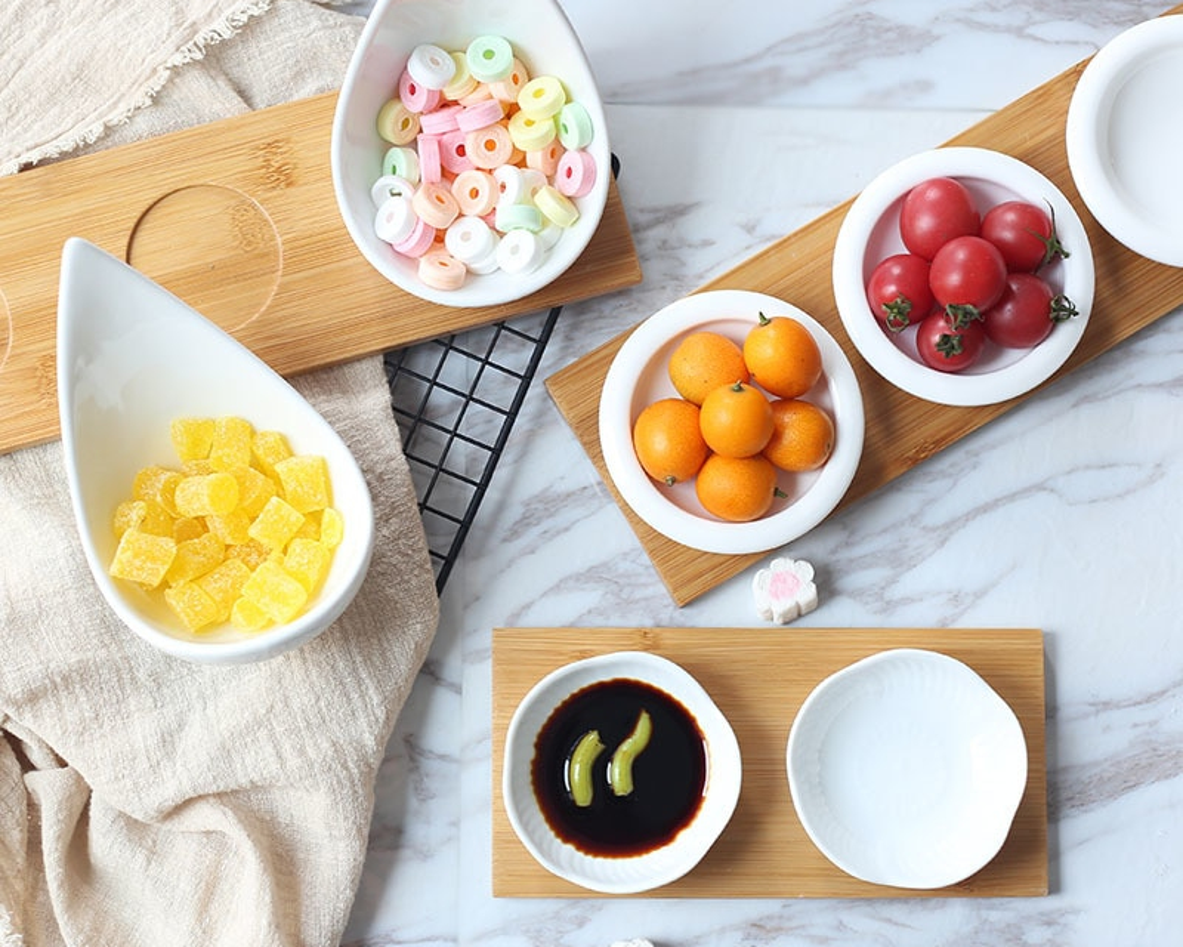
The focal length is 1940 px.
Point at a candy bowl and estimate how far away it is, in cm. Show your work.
Pixel: (135, 434)
Edges: (64, 250), (297, 644)
Apparent size = √((297 - 64)² + (644 - 250)²) = 458 px
Physical size ≈ 14.2 cm
Distance = focal length · physical size / apparent size = 1940 · 14.2 / 458 = 60.1 cm
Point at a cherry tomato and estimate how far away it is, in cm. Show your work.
Pixel: (1025, 312)
Edges: (987, 335), (1061, 295)
Apparent size = √((1061 - 987)² + (335 - 295)²) = 84 px
Physical size ≈ 2.7 cm
Distance = focal length · physical size / apparent size = 1940 · 2.7 / 84 = 62.4 cm
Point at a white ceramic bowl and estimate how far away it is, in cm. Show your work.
Pixel: (132, 434)
Edges: (67, 241), (300, 641)
Apparent size = √((300 - 67)² + (641 - 241)²) = 463 px
Physical size ≈ 14.3 cm
Distance = focal length · physical size / apparent size = 1940 · 14.3 / 463 = 59.9 cm
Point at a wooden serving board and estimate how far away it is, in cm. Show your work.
Pixel: (763, 743)
Edges: (493, 739), (1043, 761)
Apparent size = √((1043 - 493)² + (761 - 739)²) = 550 px
Physical size ≈ 18.5 cm
Distance = focal length · physical size / apparent size = 1940 · 18.5 / 550 = 65.3 cm
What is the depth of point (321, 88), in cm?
65.2
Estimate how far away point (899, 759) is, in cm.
64.7
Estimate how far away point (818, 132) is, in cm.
67.4
